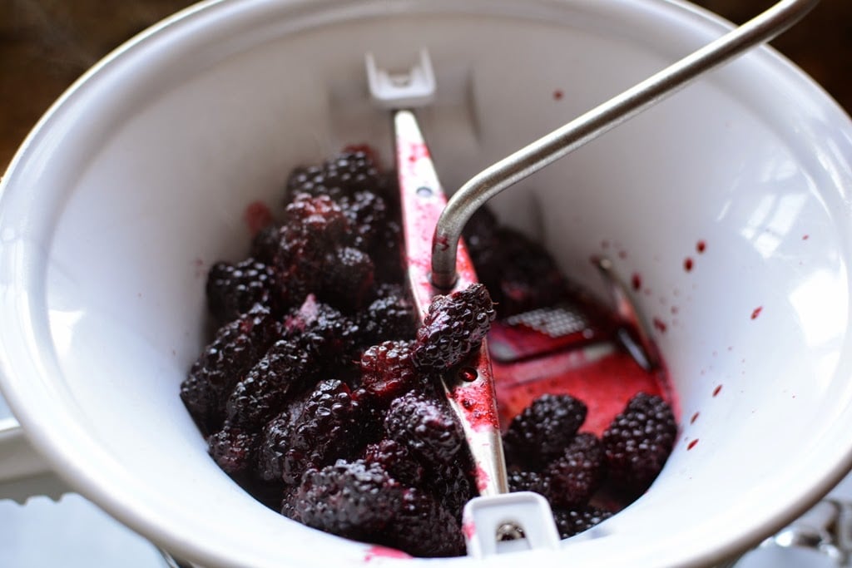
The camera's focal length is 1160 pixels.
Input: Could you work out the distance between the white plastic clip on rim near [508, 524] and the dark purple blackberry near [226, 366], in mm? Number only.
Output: 81
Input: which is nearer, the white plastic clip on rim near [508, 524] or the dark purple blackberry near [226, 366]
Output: white plastic clip on rim
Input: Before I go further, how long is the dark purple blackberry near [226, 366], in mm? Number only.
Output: 30
